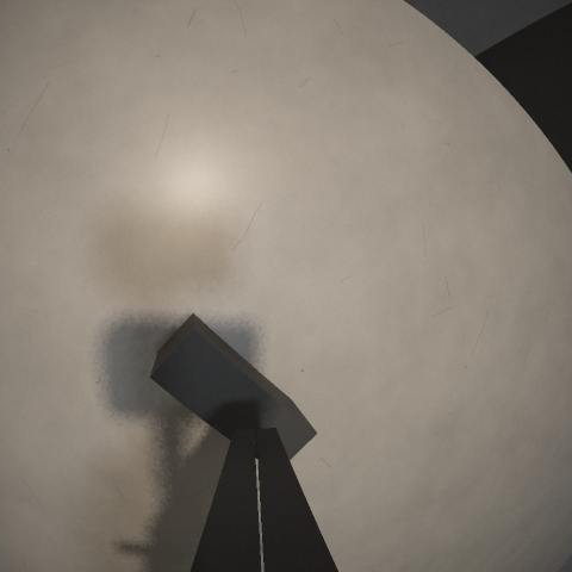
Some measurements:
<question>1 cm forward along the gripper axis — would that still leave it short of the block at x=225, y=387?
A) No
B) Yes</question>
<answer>B</answer>
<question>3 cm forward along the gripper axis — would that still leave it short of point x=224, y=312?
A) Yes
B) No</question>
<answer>A</answer>
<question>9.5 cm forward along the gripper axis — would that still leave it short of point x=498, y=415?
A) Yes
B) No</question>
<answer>B</answer>
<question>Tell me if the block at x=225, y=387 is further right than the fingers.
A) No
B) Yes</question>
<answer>A</answer>
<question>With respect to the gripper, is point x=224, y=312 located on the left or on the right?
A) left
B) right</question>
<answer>A</answer>
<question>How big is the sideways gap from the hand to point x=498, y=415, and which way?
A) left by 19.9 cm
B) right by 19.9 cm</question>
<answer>B</answer>
